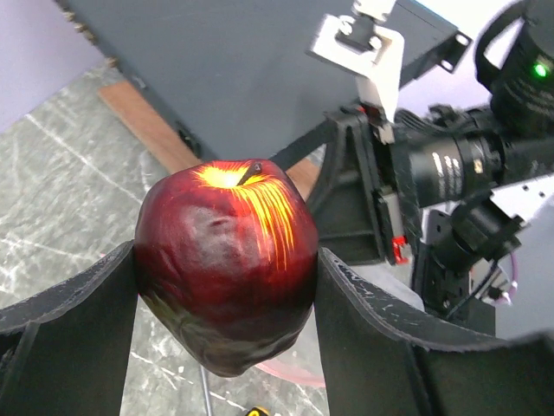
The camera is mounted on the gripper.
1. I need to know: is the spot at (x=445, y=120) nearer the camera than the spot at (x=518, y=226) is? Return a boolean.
true
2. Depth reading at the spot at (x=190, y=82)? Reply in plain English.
The spot at (x=190, y=82) has a depth from the camera of 32.7 centimetres.
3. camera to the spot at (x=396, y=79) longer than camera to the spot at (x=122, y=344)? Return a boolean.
true
